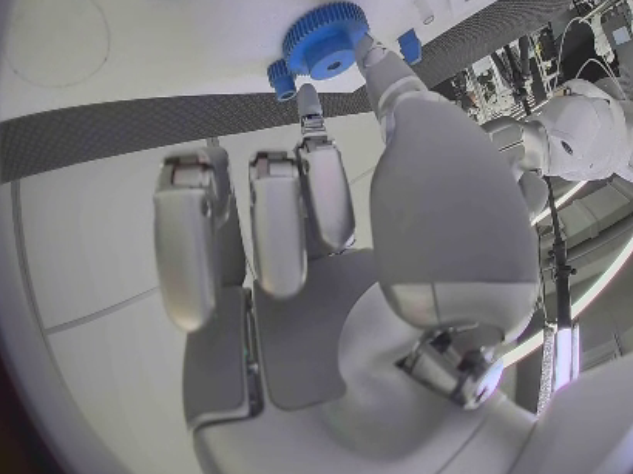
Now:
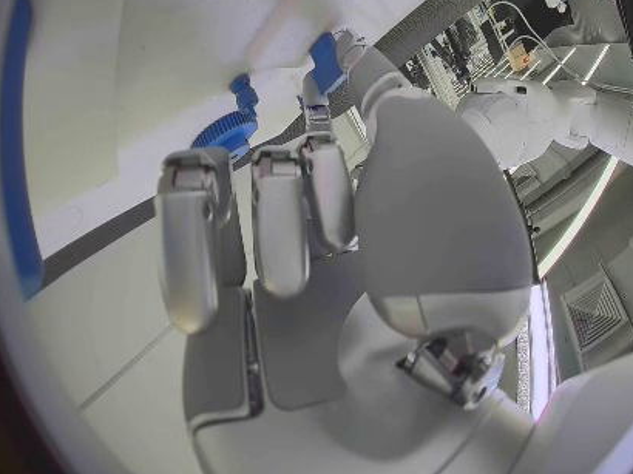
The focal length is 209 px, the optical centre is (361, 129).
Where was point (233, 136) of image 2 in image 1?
[345, 31]
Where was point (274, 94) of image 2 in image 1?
[390, 12]
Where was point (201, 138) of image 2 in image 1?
[309, 12]
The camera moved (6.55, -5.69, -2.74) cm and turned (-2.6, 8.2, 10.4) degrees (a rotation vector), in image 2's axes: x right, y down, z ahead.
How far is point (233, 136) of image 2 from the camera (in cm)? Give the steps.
Match in image 1: (345, 31)
Lens distortion: too large to triangulate
Estimated depth ~ 15.1 cm
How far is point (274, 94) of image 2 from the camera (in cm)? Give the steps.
Match in image 1: (390, 12)
Lens distortion: too large to triangulate
Estimated depth ~ 17.9 cm
